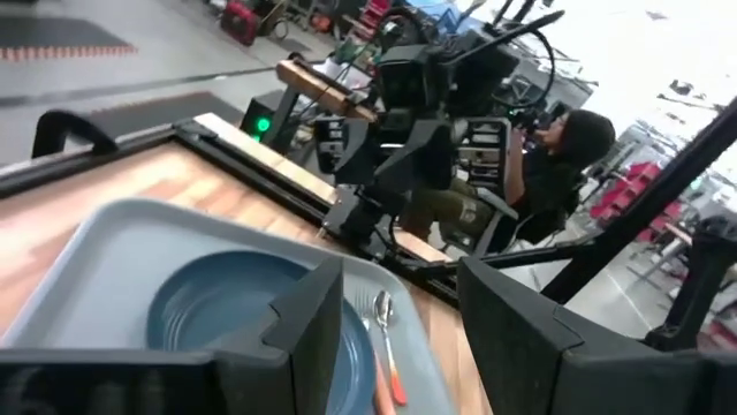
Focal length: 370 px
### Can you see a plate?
Yes.

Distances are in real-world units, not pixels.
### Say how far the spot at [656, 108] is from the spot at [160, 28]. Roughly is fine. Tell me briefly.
About 5.6 metres apart.

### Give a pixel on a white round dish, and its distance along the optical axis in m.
I don't see a white round dish.

